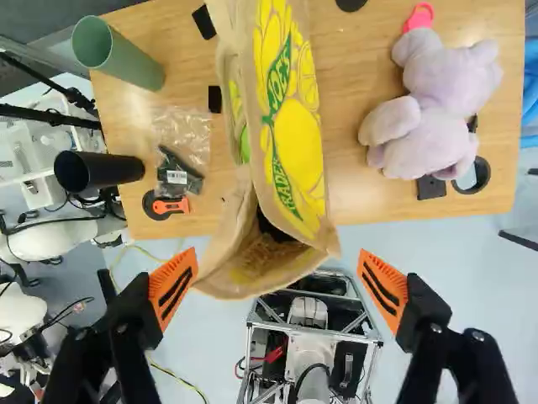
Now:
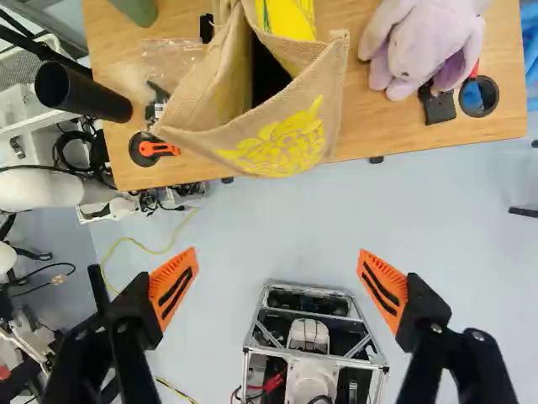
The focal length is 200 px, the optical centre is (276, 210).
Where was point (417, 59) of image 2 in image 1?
[410, 170]
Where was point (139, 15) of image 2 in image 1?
[147, 82]
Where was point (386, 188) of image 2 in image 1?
hidden
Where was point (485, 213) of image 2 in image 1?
[476, 236]
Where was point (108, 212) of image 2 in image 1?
[121, 242]
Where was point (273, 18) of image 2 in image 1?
[280, 143]
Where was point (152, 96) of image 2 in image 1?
[164, 158]
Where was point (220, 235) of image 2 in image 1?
hidden
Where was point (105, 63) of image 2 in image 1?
[115, 123]
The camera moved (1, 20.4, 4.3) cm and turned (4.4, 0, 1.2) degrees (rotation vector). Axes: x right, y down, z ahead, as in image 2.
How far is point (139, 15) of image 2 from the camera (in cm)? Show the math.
Same point in image 1: (147, 82)
Lens distortion: too large to triangulate
Depth ≈ 45.7 cm
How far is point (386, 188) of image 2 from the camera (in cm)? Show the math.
Same point in image 1: hidden, so can't triangulate
Depth ≈ 116.3 cm
